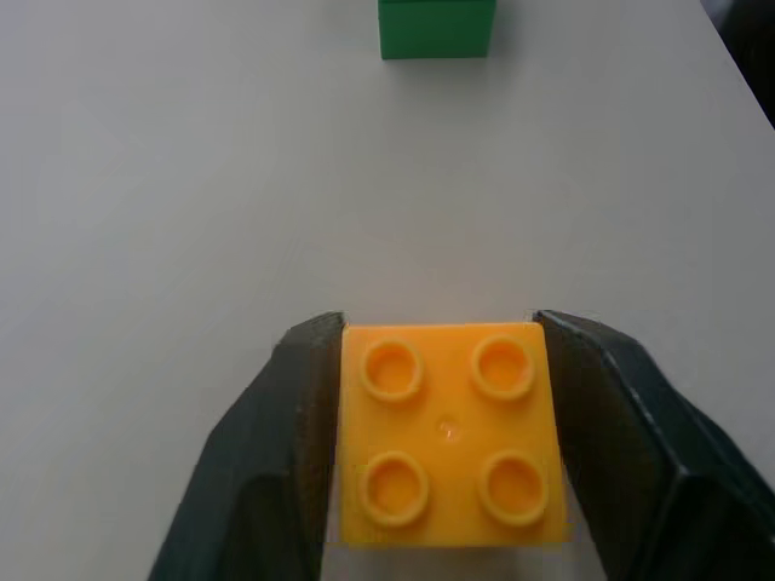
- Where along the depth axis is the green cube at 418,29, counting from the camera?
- About 14.5 centimetres
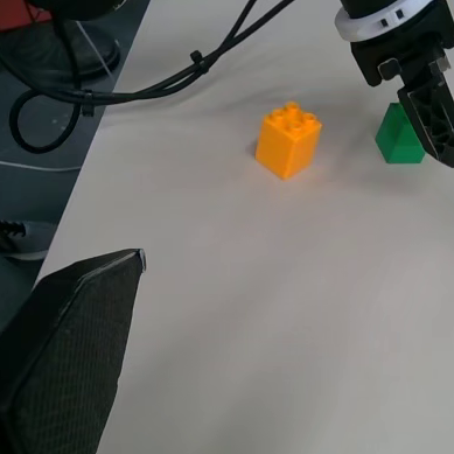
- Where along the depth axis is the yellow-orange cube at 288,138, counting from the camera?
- About 31.1 centimetres
